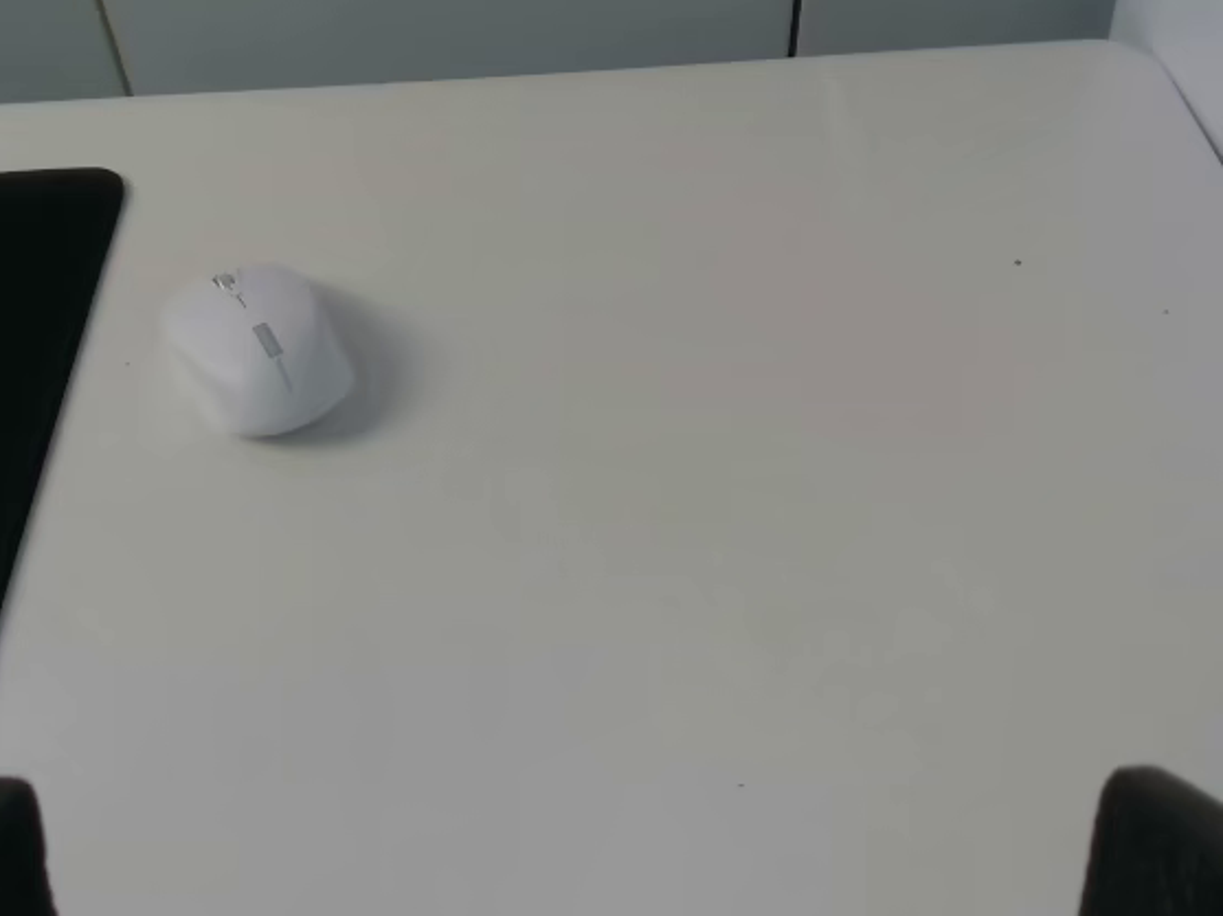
the mouse grip opening ... 6 cm
